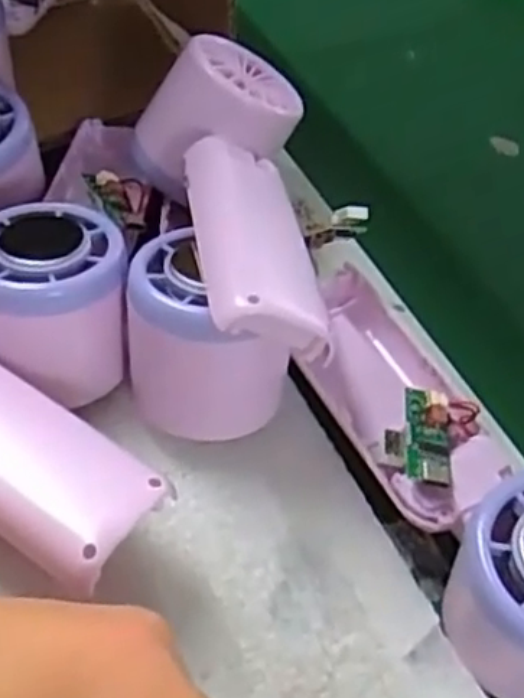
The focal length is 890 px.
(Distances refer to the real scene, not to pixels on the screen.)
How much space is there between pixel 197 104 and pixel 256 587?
0.18 meters

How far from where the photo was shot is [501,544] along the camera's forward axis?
10.17 inches

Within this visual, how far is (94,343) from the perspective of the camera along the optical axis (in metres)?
0.30

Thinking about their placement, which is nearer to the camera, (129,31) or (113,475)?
(113,475)

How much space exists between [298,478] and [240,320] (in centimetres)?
7.4

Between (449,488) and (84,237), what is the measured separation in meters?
0.14

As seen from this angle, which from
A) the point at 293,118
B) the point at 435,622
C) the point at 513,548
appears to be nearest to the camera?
the point at 513,548

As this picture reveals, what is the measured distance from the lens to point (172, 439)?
31.0 centimetres

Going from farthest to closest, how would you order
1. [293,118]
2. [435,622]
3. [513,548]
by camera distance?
1. [293,118]
2. [435,622]
3. [513,548]

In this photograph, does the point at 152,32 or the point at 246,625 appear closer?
the point at 246,625

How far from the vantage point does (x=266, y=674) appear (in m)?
0.27

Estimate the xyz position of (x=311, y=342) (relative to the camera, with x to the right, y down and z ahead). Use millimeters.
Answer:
(15, -2, 280)

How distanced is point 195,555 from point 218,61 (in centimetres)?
18.8

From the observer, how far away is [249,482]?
1.021 ft

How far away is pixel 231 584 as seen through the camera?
29.0cm

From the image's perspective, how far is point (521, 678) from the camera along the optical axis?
0.28m

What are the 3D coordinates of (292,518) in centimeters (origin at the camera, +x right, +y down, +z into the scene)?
(1.0, 5.7, 30.5)

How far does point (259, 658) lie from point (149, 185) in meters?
0.19

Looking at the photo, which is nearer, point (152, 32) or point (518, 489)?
point (518, 489)

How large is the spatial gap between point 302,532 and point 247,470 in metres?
0.03

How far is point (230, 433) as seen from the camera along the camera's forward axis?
12.09 inches

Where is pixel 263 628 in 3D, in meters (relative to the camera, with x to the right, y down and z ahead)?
(0.000, 0.087, 0.283)

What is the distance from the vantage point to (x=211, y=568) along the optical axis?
292 mm
